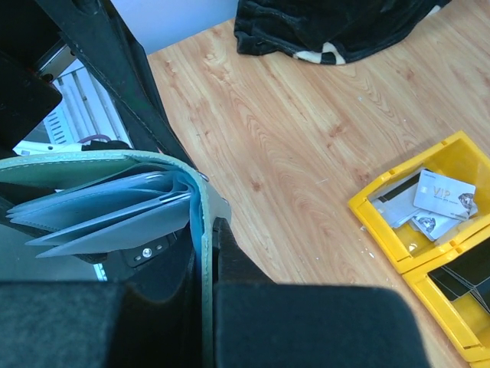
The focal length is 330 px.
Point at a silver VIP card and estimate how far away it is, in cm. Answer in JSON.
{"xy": [444, 197], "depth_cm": 46.6}
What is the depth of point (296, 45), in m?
0.594
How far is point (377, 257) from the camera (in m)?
0.477
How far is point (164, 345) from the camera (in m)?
0.054
